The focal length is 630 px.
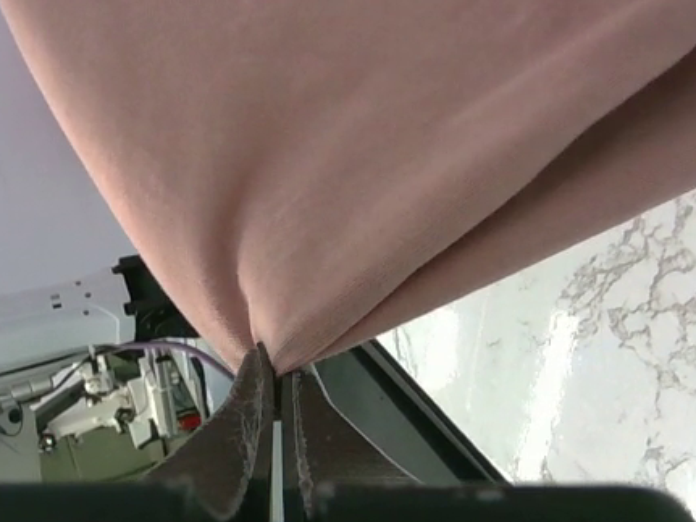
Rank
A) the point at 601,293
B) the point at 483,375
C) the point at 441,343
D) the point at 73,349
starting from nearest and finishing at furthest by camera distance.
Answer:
the point at 601,293, the point at 483,375, the point at 441,343, the point at 73,349

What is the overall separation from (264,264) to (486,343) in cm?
23.6

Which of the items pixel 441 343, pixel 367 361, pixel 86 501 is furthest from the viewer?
pixel 367 361

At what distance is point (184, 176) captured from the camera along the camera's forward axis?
166 millimetres

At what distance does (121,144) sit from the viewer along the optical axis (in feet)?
0.576

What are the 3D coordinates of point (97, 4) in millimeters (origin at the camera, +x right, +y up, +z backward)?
(-79, 81, -193)

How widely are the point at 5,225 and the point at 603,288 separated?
31.14 inches

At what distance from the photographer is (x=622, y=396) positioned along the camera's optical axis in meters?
0.281

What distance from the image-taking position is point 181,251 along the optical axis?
6.29 inches

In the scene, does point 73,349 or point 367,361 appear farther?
point 73,349

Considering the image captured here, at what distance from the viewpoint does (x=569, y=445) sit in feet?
1.038

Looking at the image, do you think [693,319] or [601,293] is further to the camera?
[601,293]

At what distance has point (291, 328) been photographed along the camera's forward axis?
0.435ft

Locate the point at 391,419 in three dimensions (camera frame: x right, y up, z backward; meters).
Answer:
(0.032, -0.120, -0.479)

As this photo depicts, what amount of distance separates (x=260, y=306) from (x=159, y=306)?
0.491 metres

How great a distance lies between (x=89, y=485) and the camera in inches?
1.28

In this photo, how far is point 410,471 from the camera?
0.469 meters

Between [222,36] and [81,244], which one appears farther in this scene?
[81,244]

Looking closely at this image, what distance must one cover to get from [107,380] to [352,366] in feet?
3.925

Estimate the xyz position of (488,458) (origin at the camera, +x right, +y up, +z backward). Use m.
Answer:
(0.083, -0.118, -0.382)

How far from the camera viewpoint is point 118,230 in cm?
90.9

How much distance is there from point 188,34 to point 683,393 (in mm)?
223

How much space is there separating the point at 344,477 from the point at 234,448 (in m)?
0.018
